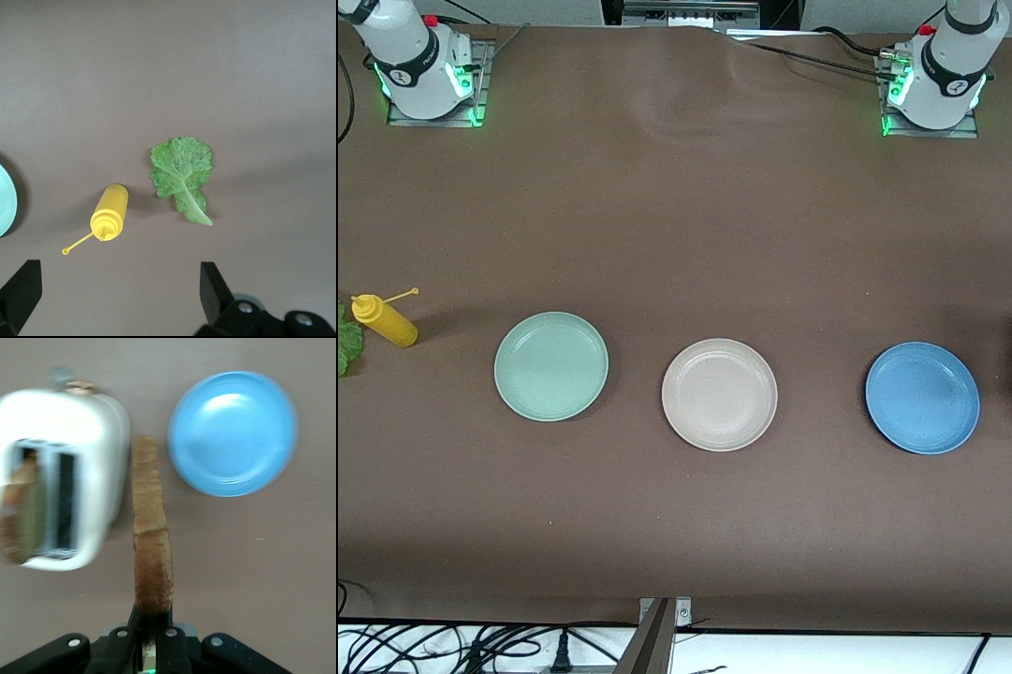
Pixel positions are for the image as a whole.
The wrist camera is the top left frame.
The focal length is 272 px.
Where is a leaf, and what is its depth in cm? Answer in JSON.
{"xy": [183, 171], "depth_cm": 48.9}
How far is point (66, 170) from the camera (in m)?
0.518
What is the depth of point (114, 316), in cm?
59.2
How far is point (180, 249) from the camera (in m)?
0.548
